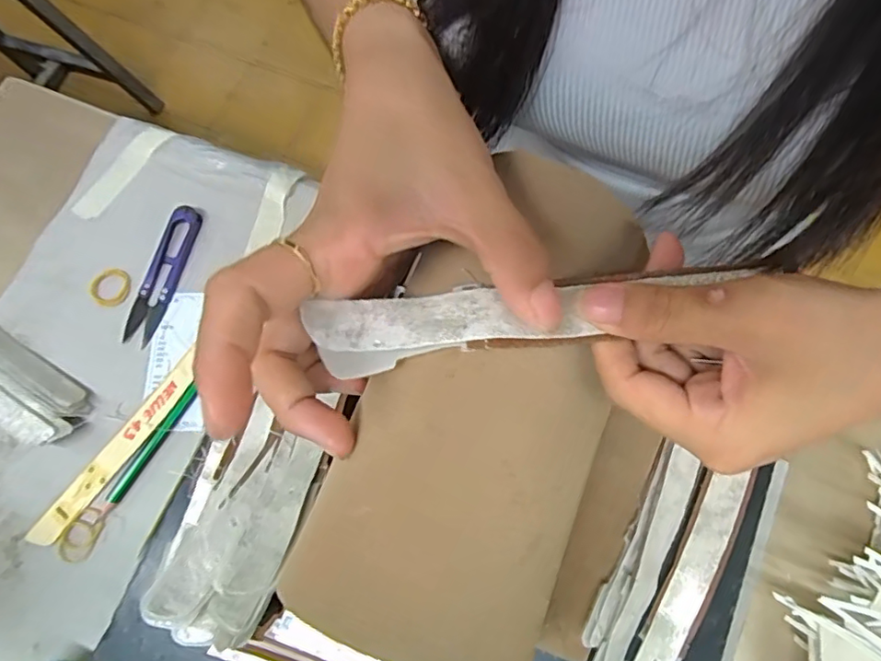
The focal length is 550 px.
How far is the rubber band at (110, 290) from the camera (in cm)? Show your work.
Opposite edges: (89, 288), (131, 288)
Actual span ≈ 2.9 cm
Span in the image = 131 − 89 = 42 px
Depth = focal length × actual span / span in the image = 550 × 2.9 / 42 = 38.0 cm
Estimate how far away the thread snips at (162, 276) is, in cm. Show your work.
Opposite edges: (198, 208), (141, 346)
Actual span ≈ 10.3 cm
Span in the image = √((198 − 141)² + (346 − 208)²) = 149 px
Depth = focal length × actual span / span in the image = 550 × 10.3 / 149 = 38.0 cm
